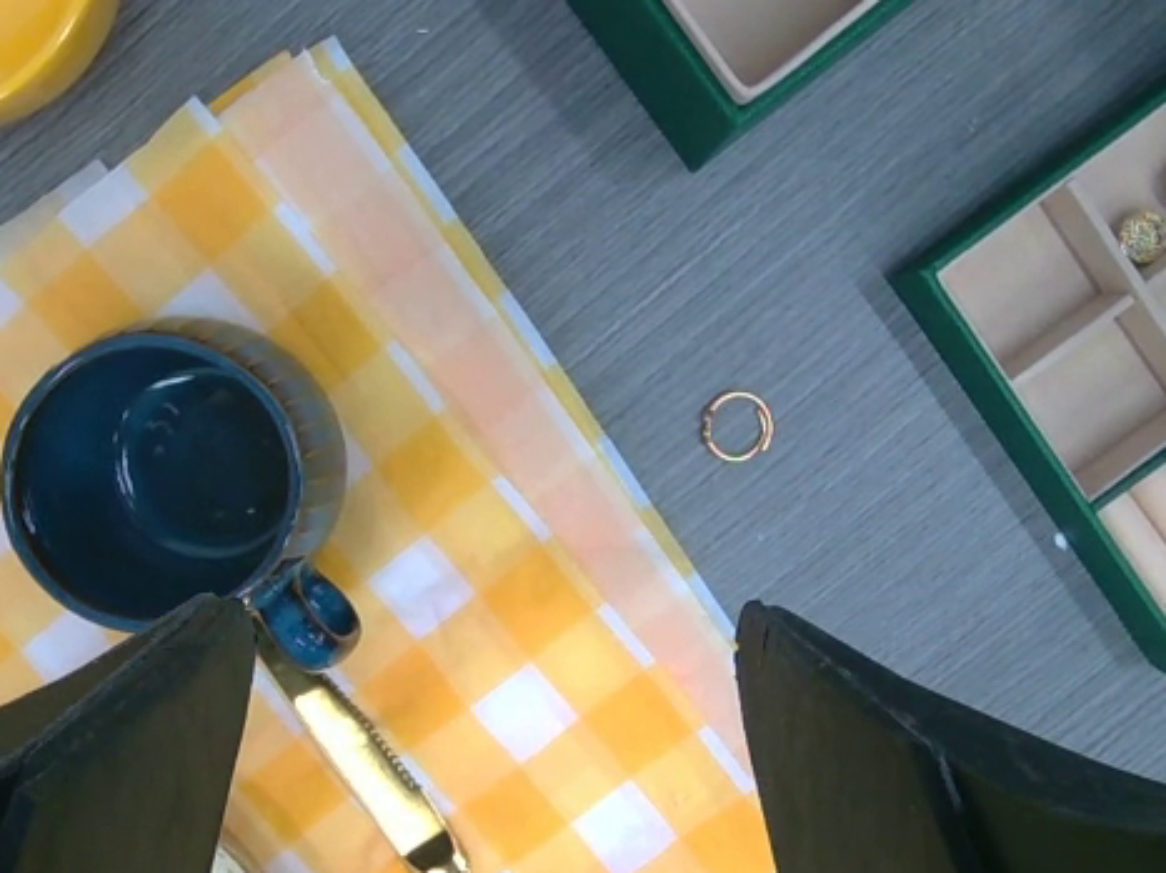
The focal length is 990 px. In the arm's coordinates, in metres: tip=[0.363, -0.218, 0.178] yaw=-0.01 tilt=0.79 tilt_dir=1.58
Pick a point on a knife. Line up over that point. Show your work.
Knife: at (351, 741)
Where the gripper would land: (503, 509)
Gap right in the image ≈ -0.048 m
Gap up in the image ≈ -0.075 m
Image right, in the arm's axes = (cos(yaw), sin(yaw)) = (cos(-0.01), sin(-0.01)) = (1.000, -0.010)
Image up, in the arm's axes = (-sin(yaw), cos(yaw)) = (0.010, 1.000)
Move = gap right × image right + gap up × image up = -0.048 × (1.000, -0.010) + (-0.075) × (0.010, 1.000) = (-0.049, -0.075) m
Target = tip + move = (0.363, -0.218) + (-0.049, -0.075) = (0.314, -0.293) m
Distance to move = √((-0.049)² + (-0.075)²) = 0.090 m
Lined up already (within 0.02 m)? 0.090 ≥ 0.02, so no
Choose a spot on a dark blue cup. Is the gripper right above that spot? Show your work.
Dark blue cup: at (173, 454)
Where the gripper would land: (503, 509)
Gap right in the image ≈ -0.101 m
Gap up in the image ≈ 0.017 m
Image right, in the arm's axes = (cos(yaw), sin(yaw)) = (cos(-0.01), sin(-0.01)) = (1.000, -0.010)
Image up, in the arm's axes = (-sin(yaw), cos(yaw)) = (0.010, 1.000)
Move = gap right × image right + gap up × image up = -0.101 × (1.000, -0.010) + 0.017 × (0.010, 1.000) = (-0.101, 0.018) m
Target = tip + move = (0.363, -0.218) + (-0.101, 0.018) = (0.262, -0.200) m
Distance to move = √((-0.101)² + 0.018²) = 0.103 m
Lined up (within 0.02 m)? 0.103 ≥ 0.02, so no
